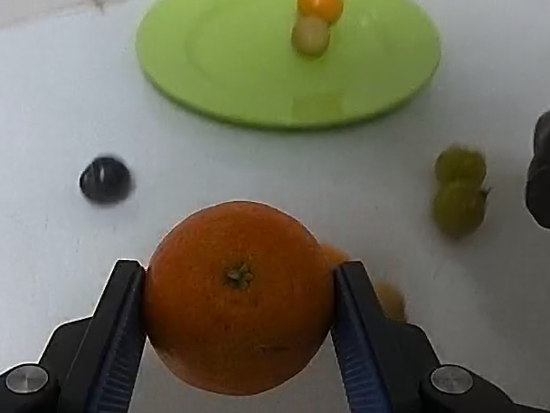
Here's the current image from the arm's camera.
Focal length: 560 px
1. Suppose a coordinate system puts the large orange at (236, 285) at a lower x than the dark round fruit at (106, 183). Toward which image side, right or left, does x increase?
a: left
b: right
a
2. Of the two ends of the x-interval covering the dark round fruit at (106, 183) and the large orange at (236, 285), which, left or right, is set by the large orange at (236, 285)?
a: right
b: left
a
